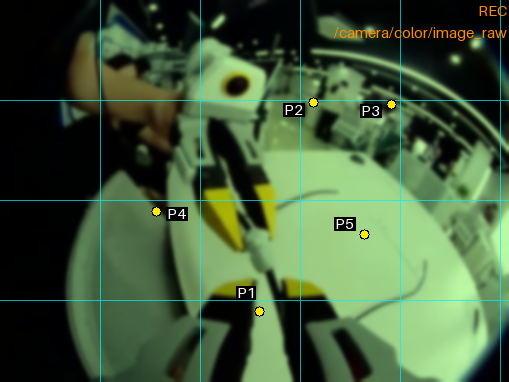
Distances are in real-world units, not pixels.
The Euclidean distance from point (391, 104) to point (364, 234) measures 3.55 m.
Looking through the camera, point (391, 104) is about 2.24 m away.
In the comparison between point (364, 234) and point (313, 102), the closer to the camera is point (364, 234).
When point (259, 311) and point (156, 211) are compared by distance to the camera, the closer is point (259, 311).
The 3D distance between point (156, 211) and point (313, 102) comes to 4.19 m.
